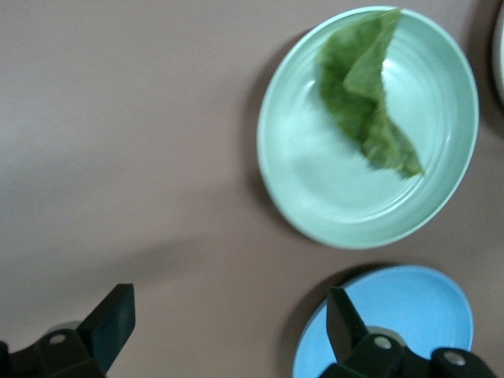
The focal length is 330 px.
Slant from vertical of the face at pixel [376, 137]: 35 deg
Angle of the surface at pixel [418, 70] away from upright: 71 deg
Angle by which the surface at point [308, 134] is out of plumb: 89 deg
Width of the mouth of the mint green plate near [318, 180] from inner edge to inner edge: 190mm
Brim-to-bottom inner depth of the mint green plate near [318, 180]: 23mm
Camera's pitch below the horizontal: 72 deg
